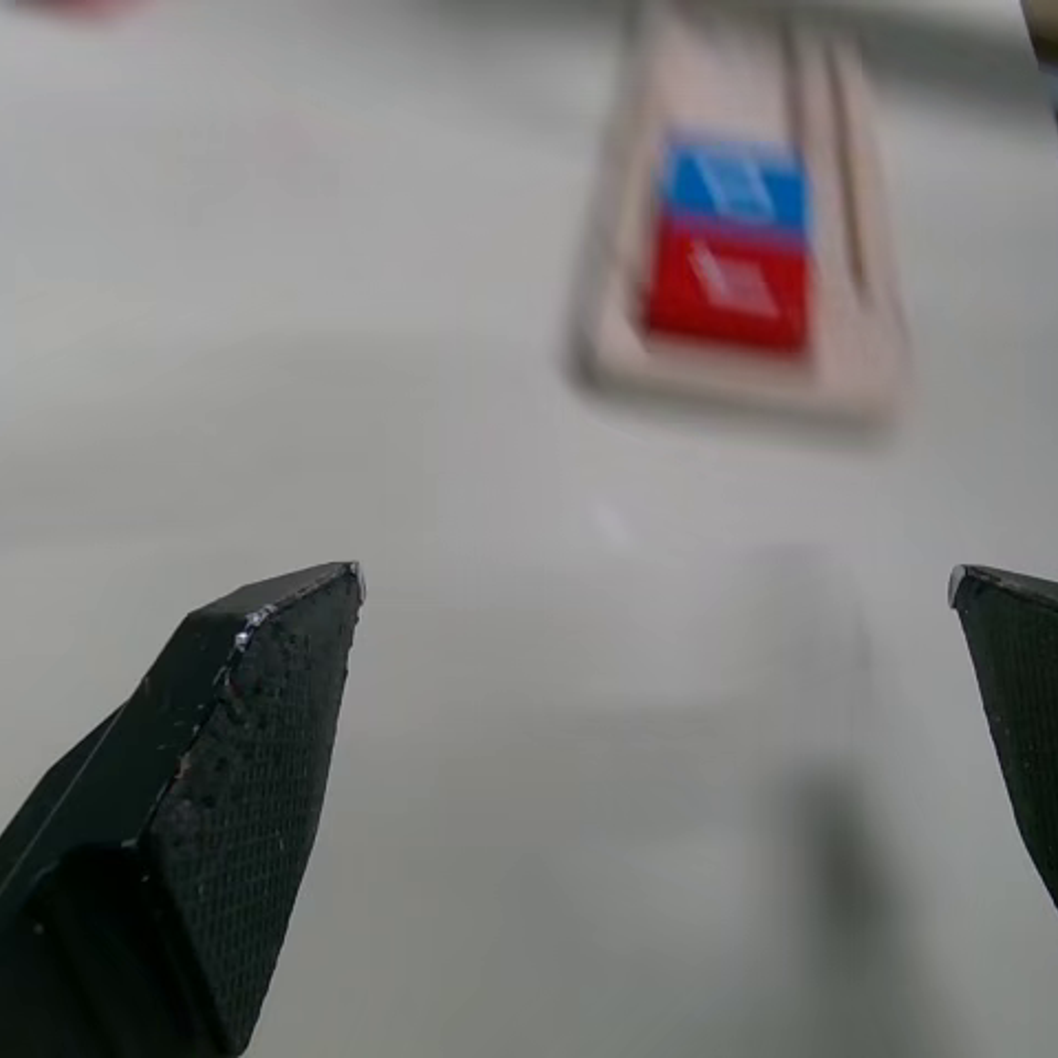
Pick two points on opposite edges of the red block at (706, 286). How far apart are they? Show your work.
Actual size ≈ 3.1 cm
Opposite edges: (651, 276), (807, 305)
Size in the image = √((807 − 651)² + (305 − 276)²) = 159 px
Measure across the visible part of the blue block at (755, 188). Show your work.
Actual size ≈ 3.3 cm
Opposite edges: (662, 176), (808, 195)
Size in the image = √((808 − 662)² + (195 − 176)²) = 147 px
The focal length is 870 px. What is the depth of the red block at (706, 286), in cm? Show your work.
Distance = focal length × actual size ÷ size in the image = 870 × 3.1 ÷ 159 = 17.0 cm
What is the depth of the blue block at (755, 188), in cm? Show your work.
Distance = focal length × actual size ÷ size in the image = 870 × 3.3 ÷ 147 = 19.5 cm
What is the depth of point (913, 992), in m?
0.102
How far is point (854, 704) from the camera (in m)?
0.125
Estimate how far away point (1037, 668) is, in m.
0.083
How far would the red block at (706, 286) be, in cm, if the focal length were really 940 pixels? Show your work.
Distance = focal length × actual size ÷ size in the image = 940 × 3.1 ÷ 159 = 18.3 cm
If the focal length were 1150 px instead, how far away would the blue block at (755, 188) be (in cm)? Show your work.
Distance = focal length × actual size ÷ size in the image = 1150 × 3.3 ÷ 147 = 25.8 cm
